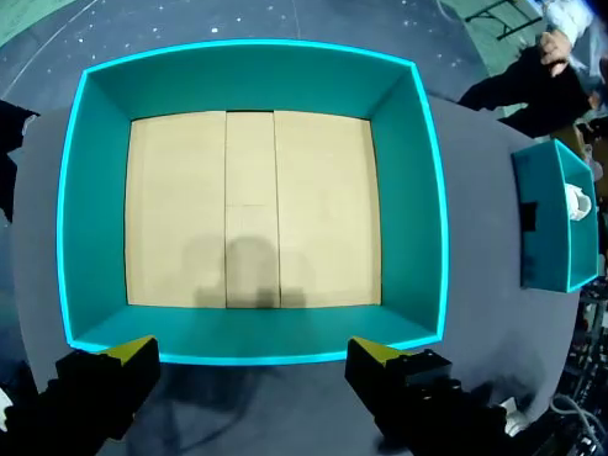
Depth of the surface at x=287, y=407 from the viewer, in cm?
Around 32.4 centimeters.
I'd like the distance from the camera to the surface at x=382, y=269. (Unit: cm)
That's 35.0 centimeters.
Need depth of the surface at x=204, y=382 from the camera. (Unit: cm)
Depth: 30.4 centimeters.
How far does the surface at x=287, y=205 lie from the point of view of this shot, in cm?
It's 33.7 centimeters away.
